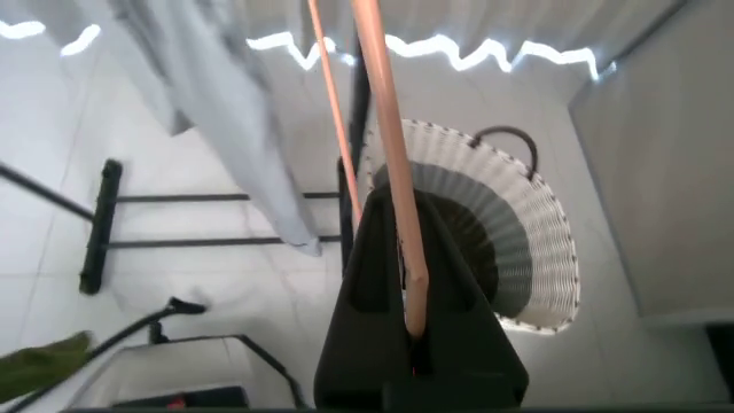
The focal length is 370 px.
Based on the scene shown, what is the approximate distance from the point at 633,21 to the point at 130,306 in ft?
6.11

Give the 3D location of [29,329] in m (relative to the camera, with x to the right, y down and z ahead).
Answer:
(-0.887, 0.326, 0.971)

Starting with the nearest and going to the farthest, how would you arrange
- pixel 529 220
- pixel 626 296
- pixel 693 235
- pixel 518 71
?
pixel 529 220
pixel 693 235
pixel 626 296
pixel 518 71

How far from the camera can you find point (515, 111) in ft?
4.44

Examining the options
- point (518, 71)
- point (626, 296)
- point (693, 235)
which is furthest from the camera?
point (518, 71)

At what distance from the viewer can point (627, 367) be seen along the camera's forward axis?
1091mm

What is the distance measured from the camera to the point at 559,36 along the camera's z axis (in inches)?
53.81

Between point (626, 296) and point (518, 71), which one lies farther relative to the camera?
point (518, 71)

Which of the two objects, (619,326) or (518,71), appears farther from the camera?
(518,71)

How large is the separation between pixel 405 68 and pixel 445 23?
0.672 ft

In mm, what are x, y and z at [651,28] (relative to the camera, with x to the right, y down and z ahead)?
(919, -570, 1167)

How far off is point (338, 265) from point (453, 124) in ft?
2.10

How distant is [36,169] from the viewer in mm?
1123

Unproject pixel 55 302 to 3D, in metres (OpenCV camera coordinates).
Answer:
(-0.843, 0.261, 1.001)

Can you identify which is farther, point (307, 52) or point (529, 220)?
point (307, 52)

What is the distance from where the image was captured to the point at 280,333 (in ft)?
3.41

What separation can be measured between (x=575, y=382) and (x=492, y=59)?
1141 millimetres

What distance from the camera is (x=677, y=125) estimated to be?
1033mm

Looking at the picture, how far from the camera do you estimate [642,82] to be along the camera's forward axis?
3.706ft

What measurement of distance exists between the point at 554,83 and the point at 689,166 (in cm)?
57.5

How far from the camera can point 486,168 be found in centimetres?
82.4

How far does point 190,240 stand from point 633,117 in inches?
55.61

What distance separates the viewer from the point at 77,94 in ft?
4.00
